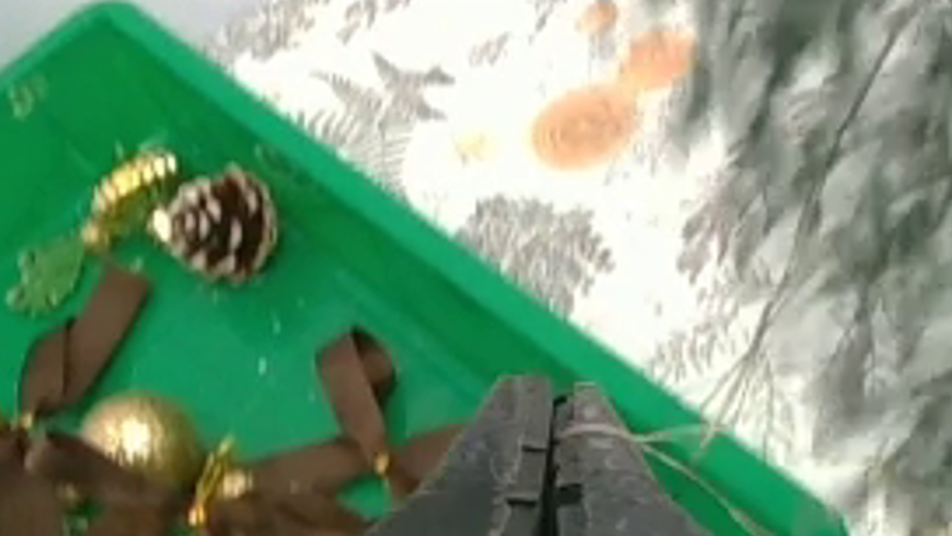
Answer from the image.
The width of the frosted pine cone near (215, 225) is 3.8 centimeters.
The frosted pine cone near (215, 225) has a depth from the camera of 47.1 centimeters.
